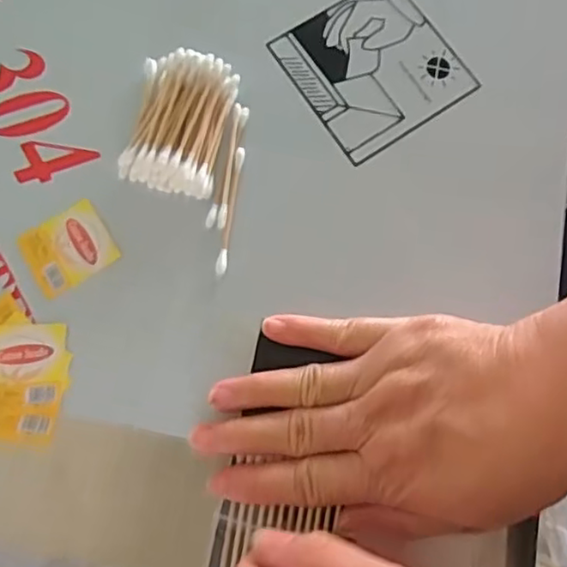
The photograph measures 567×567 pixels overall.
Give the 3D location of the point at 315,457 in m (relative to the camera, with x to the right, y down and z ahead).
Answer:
(0.014, 0.078, 0.291)

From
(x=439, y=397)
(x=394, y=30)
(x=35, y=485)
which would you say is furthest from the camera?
(x=394, y=30)

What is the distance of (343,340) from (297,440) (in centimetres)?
5.1

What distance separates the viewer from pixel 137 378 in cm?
32.2

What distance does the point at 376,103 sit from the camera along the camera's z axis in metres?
0.358

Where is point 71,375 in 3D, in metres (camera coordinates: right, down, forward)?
(-0.104, 0.045, 0.322)

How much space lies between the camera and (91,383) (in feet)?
1.052

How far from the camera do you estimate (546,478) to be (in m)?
0.262

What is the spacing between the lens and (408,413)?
0.912ft

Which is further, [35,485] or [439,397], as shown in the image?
[35,485]

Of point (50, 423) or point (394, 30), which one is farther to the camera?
point (394, 30)

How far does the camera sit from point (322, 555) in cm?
25.7

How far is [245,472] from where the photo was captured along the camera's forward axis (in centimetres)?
29.6

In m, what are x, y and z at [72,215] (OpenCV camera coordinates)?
(-0.112, -0.036, 0.343)

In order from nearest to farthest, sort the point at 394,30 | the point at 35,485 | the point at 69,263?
1. the point at 35,485
2. the point at 69,263
3. the point at 394,30

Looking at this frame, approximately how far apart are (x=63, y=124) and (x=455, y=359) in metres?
0.244

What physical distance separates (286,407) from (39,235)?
0.518 feet

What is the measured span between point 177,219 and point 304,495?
152 mm

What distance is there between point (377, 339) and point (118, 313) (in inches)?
5.19

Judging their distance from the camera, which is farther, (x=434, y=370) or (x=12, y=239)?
(x=12, y=239)

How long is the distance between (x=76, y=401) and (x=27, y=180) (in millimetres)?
123

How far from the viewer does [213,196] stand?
0.341 meters

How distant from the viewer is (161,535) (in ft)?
0.966
